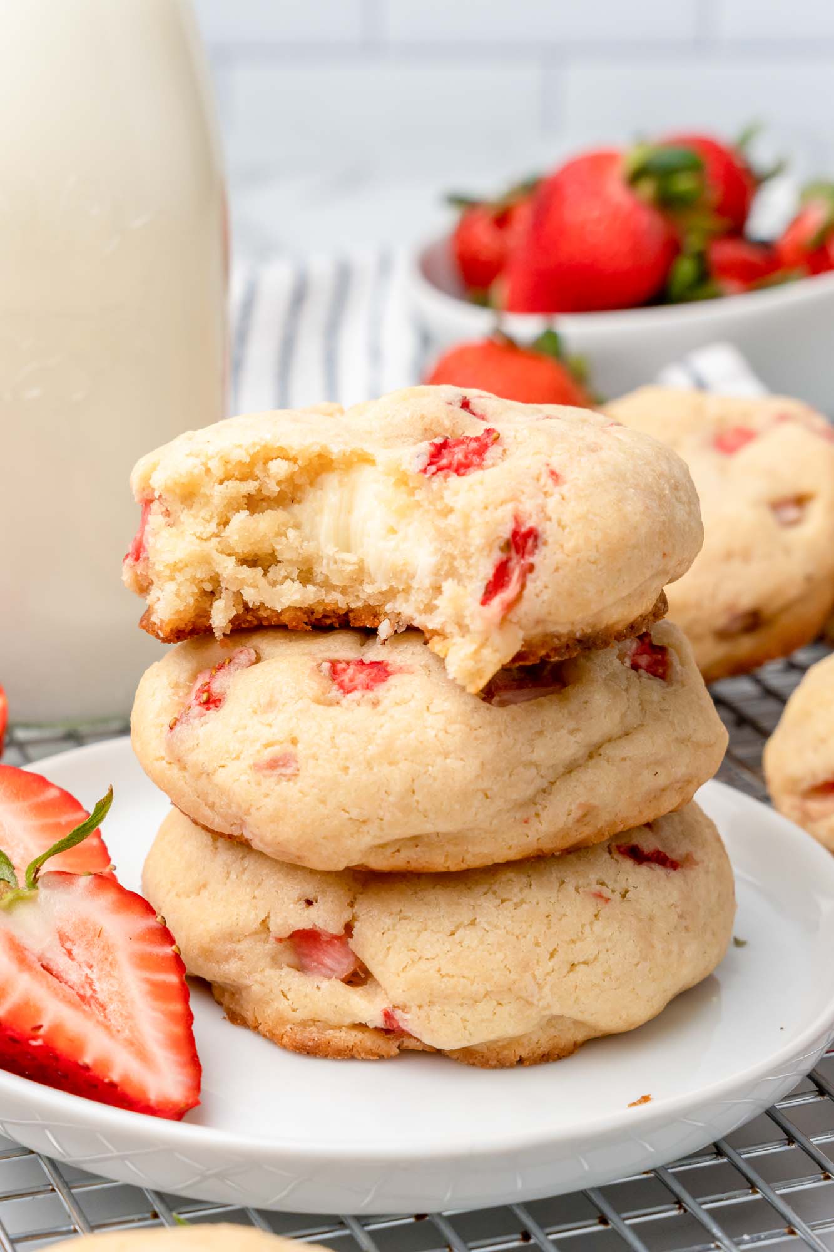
Q1. Please work out how wide the stack of cookies at pixel column 426, row 727 is. Answer in cm.
A1. 6.9 cm

Q2. Where along the depth axis is the stack of cookies at pixel column 426, row 727, counting from the camera? Answer in cm.
A2. 28.0 cm

Q3. The bottom cookie at pixel column 450, row 944: how long? Answer in cm.
A3. 7.1 cm

Q4. Camera distance of the red strawberry chunk at pixel column 512, row 568? Answer in cm.
A4. 27.2 cm

